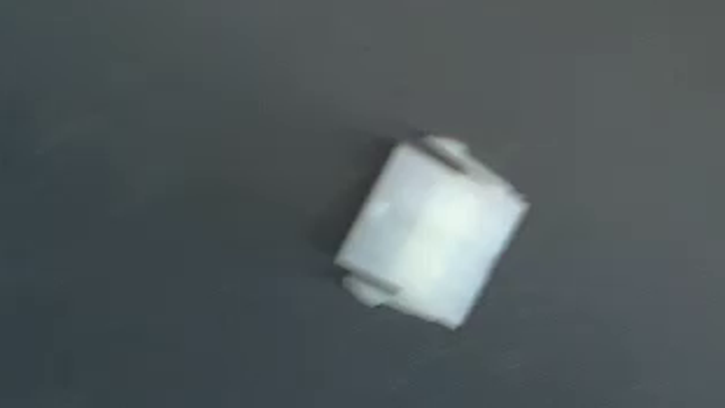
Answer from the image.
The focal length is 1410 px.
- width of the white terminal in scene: 26 millimetres
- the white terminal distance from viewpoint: 252 millimetres
